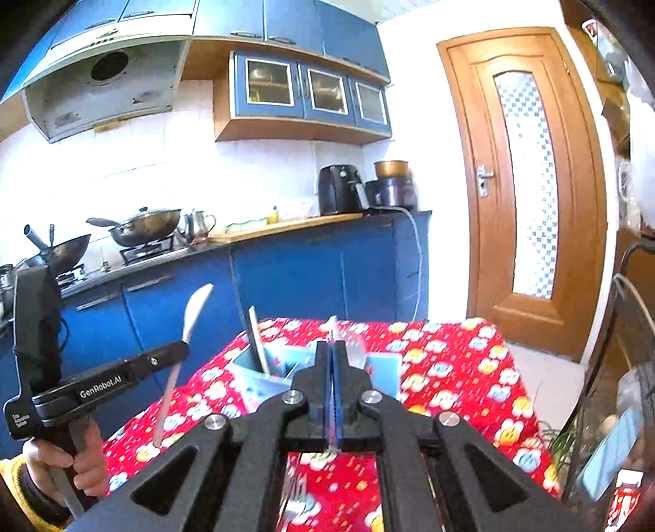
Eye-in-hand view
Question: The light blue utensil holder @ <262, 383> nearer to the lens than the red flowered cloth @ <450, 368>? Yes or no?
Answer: yes

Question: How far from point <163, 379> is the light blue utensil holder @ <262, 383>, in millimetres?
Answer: 683 millimetres

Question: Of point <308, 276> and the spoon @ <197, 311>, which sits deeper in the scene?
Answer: point <308, 276>

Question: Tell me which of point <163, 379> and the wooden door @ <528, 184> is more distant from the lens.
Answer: the wooden door @ <528, 184>

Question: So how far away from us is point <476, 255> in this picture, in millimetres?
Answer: 1307 millimetres

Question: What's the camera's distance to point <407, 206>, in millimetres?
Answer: 1411 millimetres

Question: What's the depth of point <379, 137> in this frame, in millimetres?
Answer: 1468 millimetres

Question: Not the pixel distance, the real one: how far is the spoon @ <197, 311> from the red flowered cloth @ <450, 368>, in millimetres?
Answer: 373 millimetres

